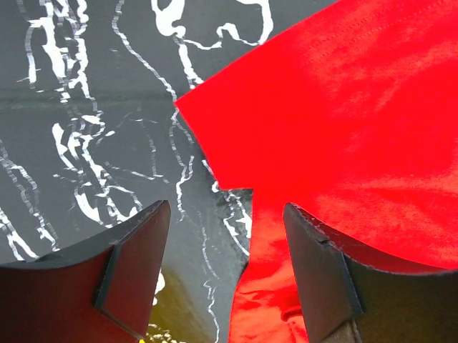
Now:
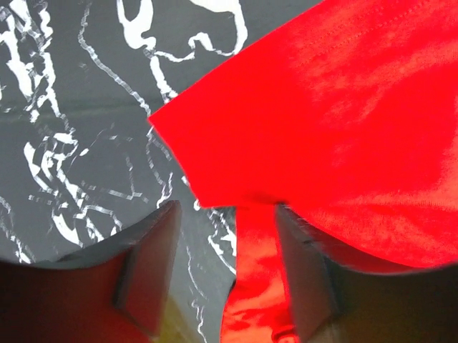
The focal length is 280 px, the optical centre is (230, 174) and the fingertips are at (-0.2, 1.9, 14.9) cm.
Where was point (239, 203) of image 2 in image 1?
[256, 186]
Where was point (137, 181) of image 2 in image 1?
[158, 163]
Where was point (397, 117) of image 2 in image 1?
[413, 108]
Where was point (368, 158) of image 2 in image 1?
[383, 146]
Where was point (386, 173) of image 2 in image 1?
[399, 161]
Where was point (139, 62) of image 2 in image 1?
[169, 49]
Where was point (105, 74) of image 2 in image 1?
[135, 59]
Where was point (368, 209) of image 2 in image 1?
[379, 196]
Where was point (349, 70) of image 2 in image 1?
[368, 62]
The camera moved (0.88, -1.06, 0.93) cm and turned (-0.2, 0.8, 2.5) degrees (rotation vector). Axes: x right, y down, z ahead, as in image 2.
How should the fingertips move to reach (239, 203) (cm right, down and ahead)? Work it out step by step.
Match in image 1: (256, 186)
Lens distortion: small
Corrected for the turn = (256, 186) rotated by (0.2, -0.8, -2.5) degrees = (253, 184)
Disparity in y = 184 − 203 = -19 px
Pixels from centre = 184 − 174 = 10 px
Depth = (focal length × move down − pixels from centre × move ahead) ÷ disparity = (280 × (-1.06) − 10 × 0.93) ÷ (-19) = (-296.8 − 9.3) ÷ (-19) = -306.1 ÷ (-19) = 16.1 cm
Right of the camera = (x − centre x) × depth ÷ focal length = (239 − 230) × 16.1 ÷ 280 = 0.5 cm
Down from the camera = (y − centre y) × depth ÷ focal length = (203 − 174) × 16.1 ÷ 280 = 1.7 cm
From the fingertips = (right, down, depth) − fingertips = (0.5, 1.7, 16.1) − (-0.2, 1.9, 14.9) = (0.7, -0.2, 1.2) cm
Between the fingers? maybe
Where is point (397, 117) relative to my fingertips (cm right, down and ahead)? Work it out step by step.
Match in image 1: (413, 108)
Lens distortion: small
Corrected for the turn = (413, 108) rotated by (0.2, -0.8, -2.5) degrees = (405, 100)
Disparity in y = 100 − 117 = -17 px
Pixels from centre = 100 − 174 = -74 px
Depth = (focal length × move down − pixels from centre × move ahead) ÷ disparity = (280 × (-1.06) − (-74) × 0.93) ÷ (-17) = (-296.8 − (-68.82)) ÷ (-17) = -227.98 ÷ (-17) = 13.4 cm
Right of the camera = (x − centre x) × depth ÷ focal length = (397 − 230) × 13.4 ÷ 280 = 8.0 cm
Down from the camera = (y − centre y) × depth ÷ focal length = (117 − 174) × 13.4 ÷ 280 = -2.7 cm
From the fingertips = (right, down, depth) − fingertips = (8.0, -2.7, 13.4) − (-0.2, 1.9, 14.9) = (8.2, -4.6, -1.5) cm
Between the fingers? no
